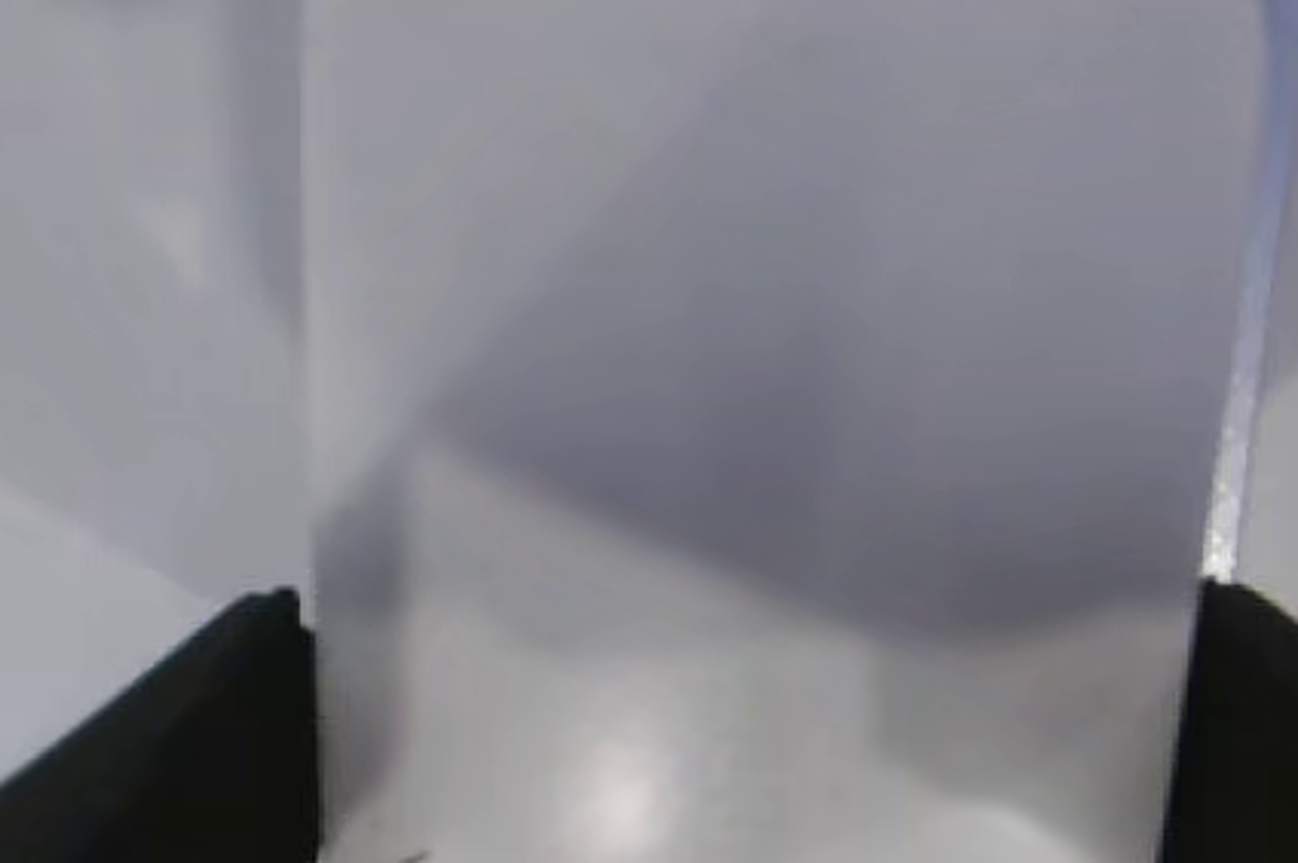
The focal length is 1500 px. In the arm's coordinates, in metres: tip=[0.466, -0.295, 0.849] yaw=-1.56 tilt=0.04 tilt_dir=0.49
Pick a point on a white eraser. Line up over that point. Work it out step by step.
White eraser: at (772, 454)
Going straight down, the gripper lands at: (733, 681)
Error right in the picture: about 0.002 m
Error up in the picture: about 0.027 m
Picture right, in the arm's axes = (cos(yaw), sin(yaw)) = (cos(-1.56), sin(-1.56)) = (0.011, -1.000)
Picture up, in the arm's axes = (-sin(yaw), cos(yaw)) = (1.000, 0.011)
Move = error right * picture right + error up * picture up = 0.002 * (0.011, -1.000) + 0.027 * (1.000, 0.011) = (0.027, -0.002) m
Goal = tip + move = (0.466, -0.295) + (0.027, -0.002) = (0.493, -0.297) m
Distance to move = sqrt(0.027^2 + (-0.002)^2) = 0.027 m
Lined up to begin with (within 0.02 m)? 0.027 >= 0.02, so no
